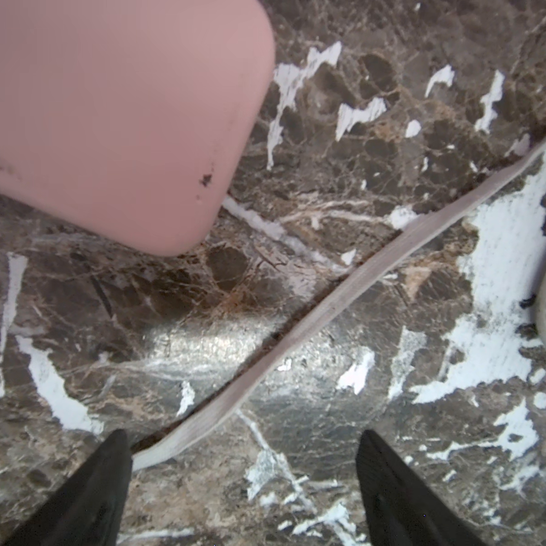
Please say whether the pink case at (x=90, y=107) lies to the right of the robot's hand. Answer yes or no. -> No
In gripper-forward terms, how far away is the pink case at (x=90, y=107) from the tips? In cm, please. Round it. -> 2 cm
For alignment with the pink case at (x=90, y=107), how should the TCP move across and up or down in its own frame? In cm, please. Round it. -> Left: 3 cm and up: 9 cm
